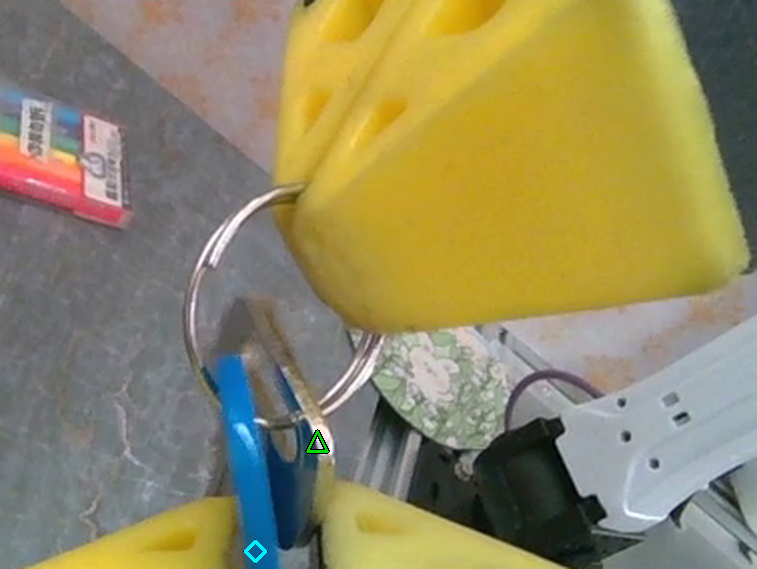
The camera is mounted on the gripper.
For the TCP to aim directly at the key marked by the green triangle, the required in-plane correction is 0 cm to the right and 2 cm up.
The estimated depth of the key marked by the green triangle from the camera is 8 cm.
